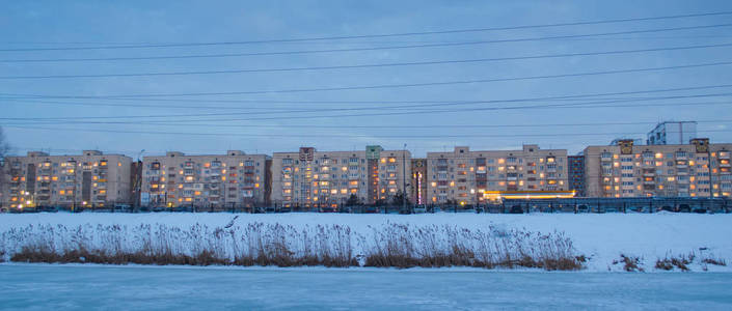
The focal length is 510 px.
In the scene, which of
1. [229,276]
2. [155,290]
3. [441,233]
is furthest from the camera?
[441,233]

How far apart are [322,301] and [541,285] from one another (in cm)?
752

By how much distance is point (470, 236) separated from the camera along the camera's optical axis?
80.0 feet

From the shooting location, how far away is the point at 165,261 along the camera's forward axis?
2331 centimetres

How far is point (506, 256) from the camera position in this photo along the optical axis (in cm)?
2228

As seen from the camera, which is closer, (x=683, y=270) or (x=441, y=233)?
(x=683, y=270)

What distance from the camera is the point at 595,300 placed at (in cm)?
1392

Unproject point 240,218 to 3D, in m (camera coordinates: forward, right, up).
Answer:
(36.06, -8.91, -4.45)

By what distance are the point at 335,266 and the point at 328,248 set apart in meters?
1.25

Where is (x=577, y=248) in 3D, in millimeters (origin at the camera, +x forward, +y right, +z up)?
(25062, 10436, -4578)

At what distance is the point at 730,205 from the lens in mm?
58125

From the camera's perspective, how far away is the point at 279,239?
2445cm

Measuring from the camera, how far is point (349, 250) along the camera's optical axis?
23.0 meters

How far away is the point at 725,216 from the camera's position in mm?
32406

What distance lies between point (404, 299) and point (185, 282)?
792 centimetres

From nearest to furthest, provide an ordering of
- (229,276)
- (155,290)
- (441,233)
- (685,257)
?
(155,290) → (229,276) → (685,257) → (441,233)

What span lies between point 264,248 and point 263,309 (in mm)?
11497

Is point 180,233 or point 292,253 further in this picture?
point 180,233

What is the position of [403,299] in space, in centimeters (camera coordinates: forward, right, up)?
(1399, 103, -396)

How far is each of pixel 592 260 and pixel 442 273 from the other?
7257 mm

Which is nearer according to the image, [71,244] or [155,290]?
[155,290]

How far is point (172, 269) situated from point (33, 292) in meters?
7.03

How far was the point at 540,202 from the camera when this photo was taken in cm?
6888
